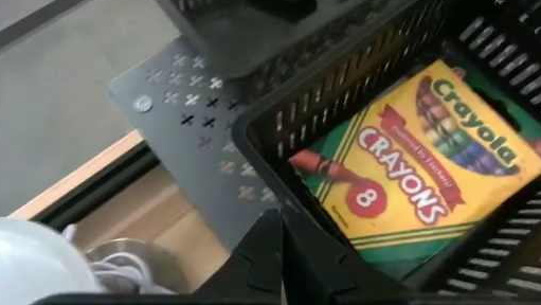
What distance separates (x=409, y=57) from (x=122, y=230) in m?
0.25

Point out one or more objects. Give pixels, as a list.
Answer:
- black mesh tray (533, 236)

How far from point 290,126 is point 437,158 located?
3.07 inches

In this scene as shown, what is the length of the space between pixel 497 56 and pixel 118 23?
4.390 feet

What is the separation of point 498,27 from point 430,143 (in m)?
0.07

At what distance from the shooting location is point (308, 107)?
0.14 meters

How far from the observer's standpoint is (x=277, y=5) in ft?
0.68

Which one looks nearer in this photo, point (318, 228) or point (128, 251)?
point (318, 228)

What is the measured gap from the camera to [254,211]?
16.5 cm

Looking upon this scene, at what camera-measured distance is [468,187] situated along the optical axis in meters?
0.17

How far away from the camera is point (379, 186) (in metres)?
0.17

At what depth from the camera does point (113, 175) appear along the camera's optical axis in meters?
0.29

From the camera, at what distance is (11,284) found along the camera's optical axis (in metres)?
0.11

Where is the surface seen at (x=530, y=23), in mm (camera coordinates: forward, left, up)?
(166, -119, 59)

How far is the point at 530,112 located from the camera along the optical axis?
18.2 centimetres

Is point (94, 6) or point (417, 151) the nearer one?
point (417, 151)

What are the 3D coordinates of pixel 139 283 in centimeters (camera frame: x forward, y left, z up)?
(23.3, 9.3, -9.2)

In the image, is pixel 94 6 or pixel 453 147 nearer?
pixel 453 147
